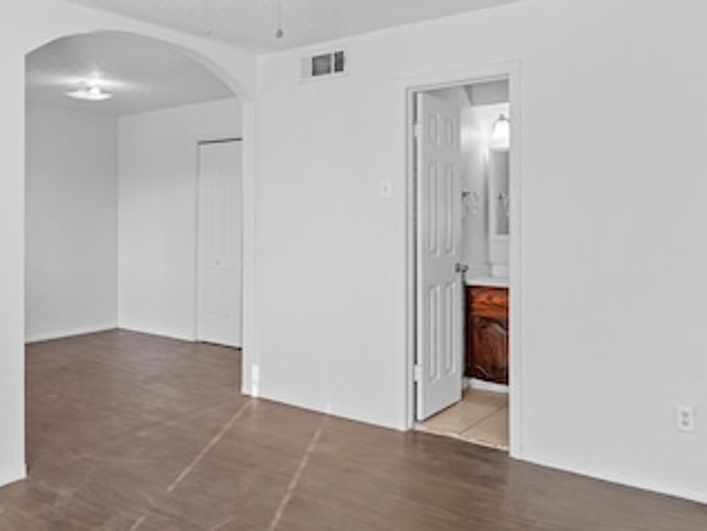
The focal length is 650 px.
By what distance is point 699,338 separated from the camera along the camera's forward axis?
3408 millimetres

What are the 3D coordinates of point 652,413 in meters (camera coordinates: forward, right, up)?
(3.54, 1.43, -0.71)

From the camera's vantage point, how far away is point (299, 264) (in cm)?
457

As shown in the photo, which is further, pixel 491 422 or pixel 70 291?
pixel 70 291

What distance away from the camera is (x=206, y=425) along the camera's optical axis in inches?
165

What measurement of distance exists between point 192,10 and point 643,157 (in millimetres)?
2483

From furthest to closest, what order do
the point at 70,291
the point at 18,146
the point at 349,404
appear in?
the point at 70,291 → the point at 349,404 → the point at 18,146

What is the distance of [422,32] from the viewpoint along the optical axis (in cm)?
398

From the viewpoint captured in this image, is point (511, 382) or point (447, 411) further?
point (447, 411)

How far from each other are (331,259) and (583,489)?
1.93 meters

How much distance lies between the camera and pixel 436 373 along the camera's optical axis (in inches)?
180

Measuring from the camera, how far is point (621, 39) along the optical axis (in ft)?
11.3

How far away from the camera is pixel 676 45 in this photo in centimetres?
333

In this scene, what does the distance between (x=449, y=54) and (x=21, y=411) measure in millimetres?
3121

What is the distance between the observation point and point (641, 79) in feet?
11.3

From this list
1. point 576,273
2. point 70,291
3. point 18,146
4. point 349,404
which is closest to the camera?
point 18,146

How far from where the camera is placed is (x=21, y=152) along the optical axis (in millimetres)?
3109

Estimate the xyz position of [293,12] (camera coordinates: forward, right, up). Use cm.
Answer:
(363, -35, 146)

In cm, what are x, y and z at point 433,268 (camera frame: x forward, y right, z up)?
(446, 50, -1)

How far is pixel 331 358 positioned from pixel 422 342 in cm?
63

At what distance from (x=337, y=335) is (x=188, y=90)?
119 inches

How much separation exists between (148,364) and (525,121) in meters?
3.82
